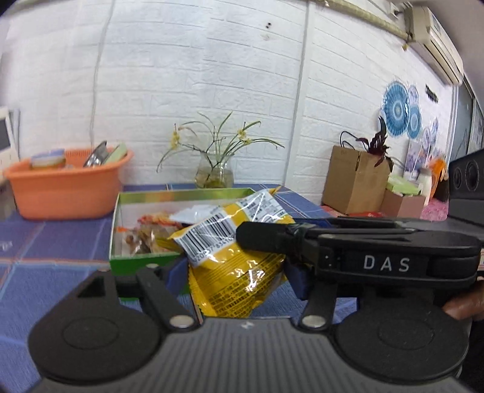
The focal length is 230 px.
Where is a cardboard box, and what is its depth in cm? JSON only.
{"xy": [355, 184], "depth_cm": 78.2}
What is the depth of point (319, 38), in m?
0.663
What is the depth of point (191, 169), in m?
0.685
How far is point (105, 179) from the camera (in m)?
0.370
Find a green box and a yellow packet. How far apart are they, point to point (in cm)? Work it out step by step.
Green box: at (132, 205), depth ≈ 38.6 cm
Yellow packet: at (230, 280), depth ≈ 13.2 cm
Offset in the image plane ≈ 21.3 cm
Depth offset = 38.6 - 13.2 = 25.4 cm
Distance = √(offset in the image plane² + depth offset²) = √(21.3² + 25.4²) = 33.1 cm
